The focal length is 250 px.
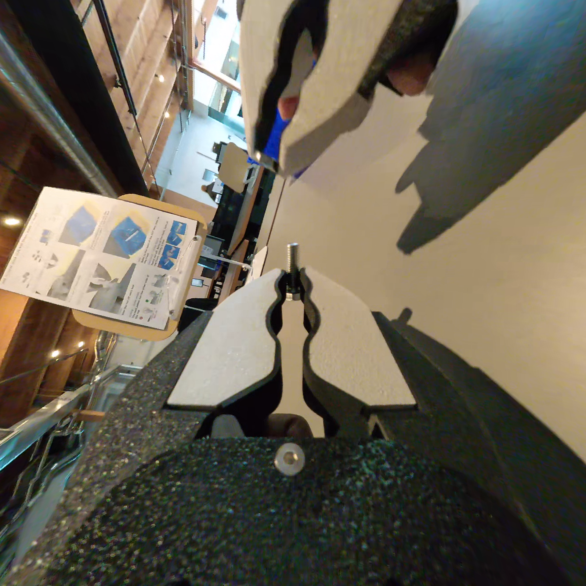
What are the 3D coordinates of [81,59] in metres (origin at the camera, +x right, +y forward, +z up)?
(-1.943, 2.260, 2.142)

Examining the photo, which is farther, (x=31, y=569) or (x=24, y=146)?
(x=24, y=146)

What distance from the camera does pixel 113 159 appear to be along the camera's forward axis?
3.876m

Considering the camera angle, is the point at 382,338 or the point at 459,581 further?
the point at 382,338

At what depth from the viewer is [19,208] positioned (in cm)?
331.7

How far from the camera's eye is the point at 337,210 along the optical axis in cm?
28.1

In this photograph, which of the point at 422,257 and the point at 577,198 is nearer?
the point at 577,198

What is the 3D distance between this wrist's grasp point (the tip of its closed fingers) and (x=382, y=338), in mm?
71

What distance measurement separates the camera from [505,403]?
0.303ft

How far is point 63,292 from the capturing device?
0.575m

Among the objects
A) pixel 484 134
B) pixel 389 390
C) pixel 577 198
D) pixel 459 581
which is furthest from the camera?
pixel 484 134

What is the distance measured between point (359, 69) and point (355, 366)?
115mm

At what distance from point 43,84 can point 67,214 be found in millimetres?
3348

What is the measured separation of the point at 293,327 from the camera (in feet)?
0.982

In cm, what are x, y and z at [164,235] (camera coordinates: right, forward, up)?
(-32.1, 61.1, 14.2)

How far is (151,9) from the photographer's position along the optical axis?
4905 mm

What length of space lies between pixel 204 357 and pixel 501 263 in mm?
127

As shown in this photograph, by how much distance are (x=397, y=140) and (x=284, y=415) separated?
0.228 m

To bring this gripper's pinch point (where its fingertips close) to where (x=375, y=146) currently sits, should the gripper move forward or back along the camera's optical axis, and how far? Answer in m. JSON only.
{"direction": "forward", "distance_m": 0.099}

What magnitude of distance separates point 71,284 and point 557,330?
78.7 centimetres

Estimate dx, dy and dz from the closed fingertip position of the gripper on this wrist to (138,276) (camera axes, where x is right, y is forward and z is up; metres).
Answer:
(-0.371, 0.448, 0.029)

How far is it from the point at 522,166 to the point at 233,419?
156 millimetres

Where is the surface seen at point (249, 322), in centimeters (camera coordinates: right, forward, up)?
(-1.6, 9.1, -1.1)

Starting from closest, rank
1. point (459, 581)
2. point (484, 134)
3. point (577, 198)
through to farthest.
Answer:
point (459, 581) < point (577, 198) < point (484, 134)

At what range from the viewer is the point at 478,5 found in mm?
166

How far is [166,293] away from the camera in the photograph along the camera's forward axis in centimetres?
59.8

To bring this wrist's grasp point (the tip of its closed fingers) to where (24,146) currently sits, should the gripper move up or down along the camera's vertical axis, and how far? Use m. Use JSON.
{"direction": "up", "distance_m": 1.602}
